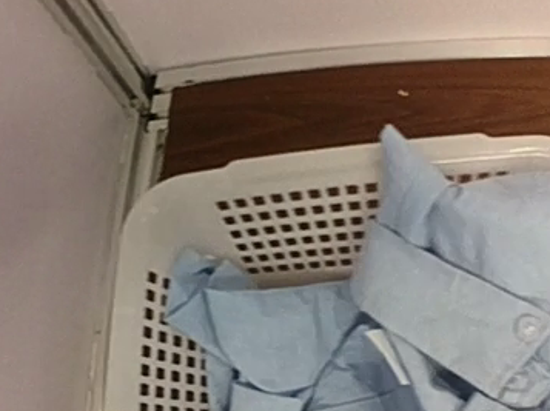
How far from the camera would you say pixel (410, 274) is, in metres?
0.251 m
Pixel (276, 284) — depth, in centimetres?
35.2 cm
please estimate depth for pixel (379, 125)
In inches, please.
15.6 in
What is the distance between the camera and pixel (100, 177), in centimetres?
44.9 cm
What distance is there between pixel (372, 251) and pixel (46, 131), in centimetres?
27.1 cm
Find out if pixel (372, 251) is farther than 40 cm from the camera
Nope
